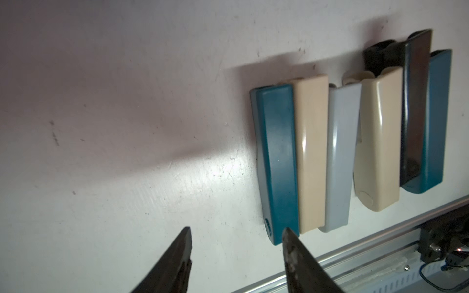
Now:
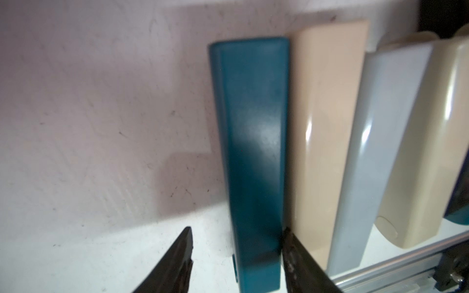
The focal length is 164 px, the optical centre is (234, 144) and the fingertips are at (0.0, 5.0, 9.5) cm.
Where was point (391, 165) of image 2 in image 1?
[353, 156]
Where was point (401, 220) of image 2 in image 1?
[373, 193]
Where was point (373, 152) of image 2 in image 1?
[341, 151]
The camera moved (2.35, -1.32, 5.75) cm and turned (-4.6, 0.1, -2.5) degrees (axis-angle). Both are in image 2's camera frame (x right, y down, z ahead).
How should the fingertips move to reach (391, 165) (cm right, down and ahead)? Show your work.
In image 1: (353, 156)
Lens distortion: small
Corrected for the turn = (353, 156) rotated by (4.6, -0.1, 2.5) degrees = (352, 148)
Shift in x = 352 - 391 = -39 px
Pixels from centre = 352 - 234 = 118 px
Depth = (focal length × move right - pixels from centre × move ahead) / shift = (164 × 2.35 - 118 × 5.75) / (-39) = (385.4 - 678.5) / (-39) = -293.1 / (-39) = 7.5 cm
Right of the camera = (x - centre x) × depth / focal length = (391 - 234) × 7.5 / 164 = 7.2 cm
Down from the camera = (y - centre y) × depth / focal length = (165 - 144) × 7.5 / 164 = 1.0 cm
Offset = (right, down, depth) - fingertips = (7.2, 1.0, 7.5) - (0.0, 5.0, 9.5) = (7.2, -4.0, -2.0) cm
Is that point where the fingertips would close? no
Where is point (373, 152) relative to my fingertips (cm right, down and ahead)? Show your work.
In image 1: (341, 151)
Lens distortion: small
Corrected for the turn = (341, 151) rotated by (4.6, -0.1, 2.5) degrees = (340, 142)
Shift in x = 340 - 373 = -33 px
Pixels from centre = 340 - 234 = 106 px
Depth = (focal length × move right - pixels from centre × move ahead) / shift = (164 × 2.35 - 106 × 5.75) / (-33) = (385.4 - 609.5) / (-33) = -224.1 / (-33) = 6.8 cm
Right of the camera = (x - centre x) × depth / focal length = (373 - 234) × 6.8 / 164 = 5.8 cm
Down from the camera = (y - centre y) × depth / focal length = (152 - 144) × 6.8 / 164 = 0.3 cm
Offset = (right, down, depth) - fingertips = (5.8, 0.3, 6.8) - (0.0, 5.0, 9.5) = (5.8, -4.7, -2.7) cm
Is that point where the fingertips would close? no
